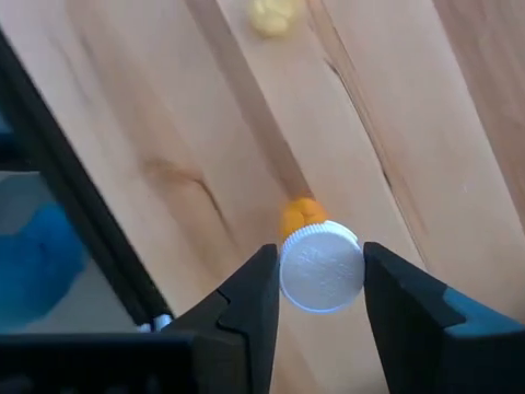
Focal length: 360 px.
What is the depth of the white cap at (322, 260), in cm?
10.4
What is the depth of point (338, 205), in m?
0.178
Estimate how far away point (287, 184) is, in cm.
17.6
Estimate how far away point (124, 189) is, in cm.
17.7
